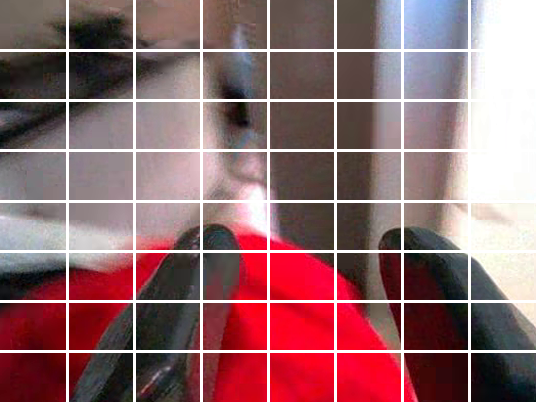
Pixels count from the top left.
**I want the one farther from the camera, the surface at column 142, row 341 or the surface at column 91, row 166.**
The surface at column 91, row 166

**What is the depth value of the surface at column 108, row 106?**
87.8 cm

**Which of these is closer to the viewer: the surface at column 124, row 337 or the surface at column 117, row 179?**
The surface at column 124, row 337

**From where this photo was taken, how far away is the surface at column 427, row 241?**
8.5 cm

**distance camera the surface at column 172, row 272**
7.4 cm

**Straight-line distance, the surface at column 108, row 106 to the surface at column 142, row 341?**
90.2 cm

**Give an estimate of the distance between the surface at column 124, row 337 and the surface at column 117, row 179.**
89.6 cm

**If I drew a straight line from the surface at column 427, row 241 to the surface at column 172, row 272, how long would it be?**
5.1 cm

